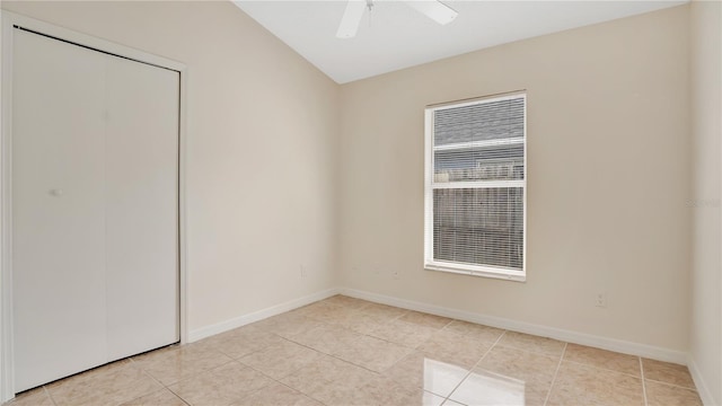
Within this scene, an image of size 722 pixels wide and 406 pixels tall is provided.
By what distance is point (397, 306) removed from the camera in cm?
399

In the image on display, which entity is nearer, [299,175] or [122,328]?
[122,328]

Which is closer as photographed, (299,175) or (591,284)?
(591,284)

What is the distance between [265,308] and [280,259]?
1.65 feet

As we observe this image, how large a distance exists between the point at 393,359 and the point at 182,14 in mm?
3194

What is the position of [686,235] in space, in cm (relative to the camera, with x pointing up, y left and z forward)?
(-23, -230, 256)

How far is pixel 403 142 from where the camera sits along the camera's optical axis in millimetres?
3949

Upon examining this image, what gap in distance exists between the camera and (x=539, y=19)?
9.52ft

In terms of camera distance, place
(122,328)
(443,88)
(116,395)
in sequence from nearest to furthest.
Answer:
(116,395) → (122,328) → (443,88)

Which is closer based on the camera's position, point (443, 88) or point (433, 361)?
point (433, 361)

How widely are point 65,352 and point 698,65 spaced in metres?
4.52

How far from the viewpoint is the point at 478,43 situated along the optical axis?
3.31m

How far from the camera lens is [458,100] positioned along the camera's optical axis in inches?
140

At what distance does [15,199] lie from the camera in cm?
216

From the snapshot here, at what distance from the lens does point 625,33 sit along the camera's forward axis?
2.75 metres

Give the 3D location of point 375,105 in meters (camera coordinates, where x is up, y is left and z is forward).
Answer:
(1.12, -0.16, 4.16)

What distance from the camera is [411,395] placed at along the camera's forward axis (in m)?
2.20

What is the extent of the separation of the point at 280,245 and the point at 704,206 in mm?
3377

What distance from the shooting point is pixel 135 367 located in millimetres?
2562

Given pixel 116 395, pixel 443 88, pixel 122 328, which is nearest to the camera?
pixel 116 395

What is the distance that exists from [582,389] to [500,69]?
8.52 ft

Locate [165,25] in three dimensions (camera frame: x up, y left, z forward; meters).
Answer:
(1.39, 1.54, 2.85)

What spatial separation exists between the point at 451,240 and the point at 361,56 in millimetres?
2133
